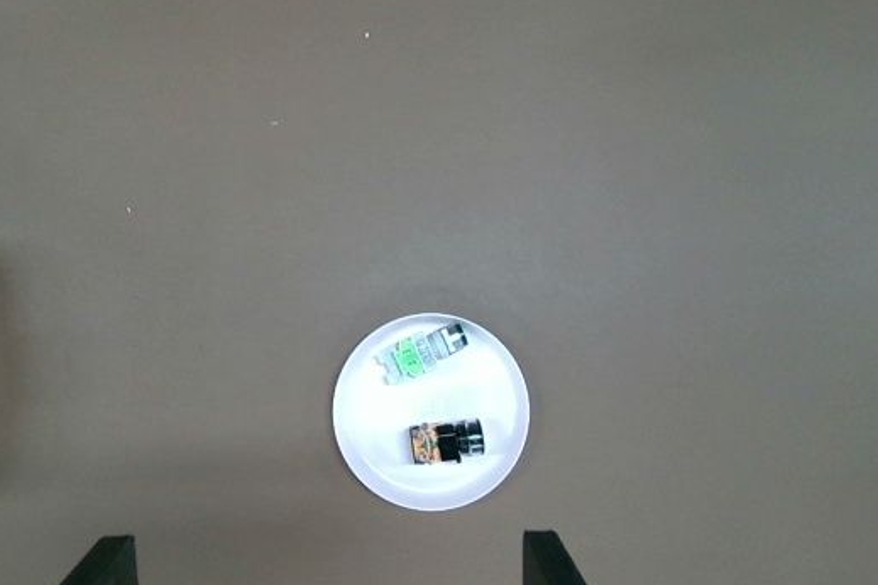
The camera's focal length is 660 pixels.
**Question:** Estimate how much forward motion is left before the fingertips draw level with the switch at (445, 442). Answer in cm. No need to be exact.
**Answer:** About 43cm.

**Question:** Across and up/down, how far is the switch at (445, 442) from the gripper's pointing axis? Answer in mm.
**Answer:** 82mm right, 114mm down.

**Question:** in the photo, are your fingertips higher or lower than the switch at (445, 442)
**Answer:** Lower.

